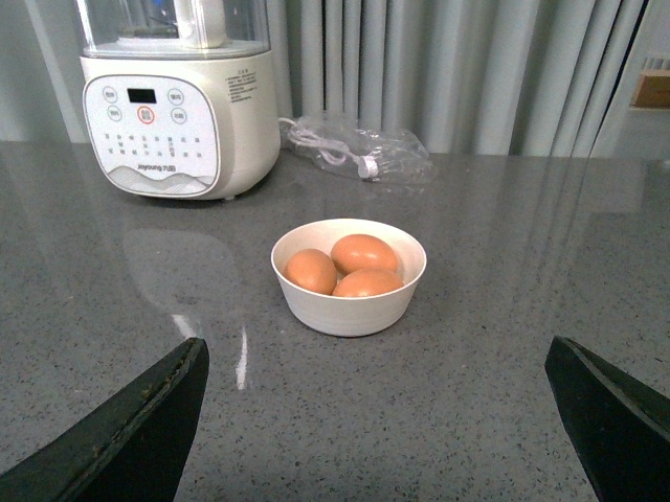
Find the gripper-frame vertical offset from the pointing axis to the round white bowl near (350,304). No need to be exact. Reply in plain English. The up/down move of the end effector in its own frame that lines it up with the round white bowl near (350,304) is 10 cm down.
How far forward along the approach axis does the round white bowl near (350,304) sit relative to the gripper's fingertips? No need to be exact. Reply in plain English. The forward distance from the fingertips along the gripper's axis to the round white bowl near (350,304) is 15 cm.
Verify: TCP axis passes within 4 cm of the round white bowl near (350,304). no
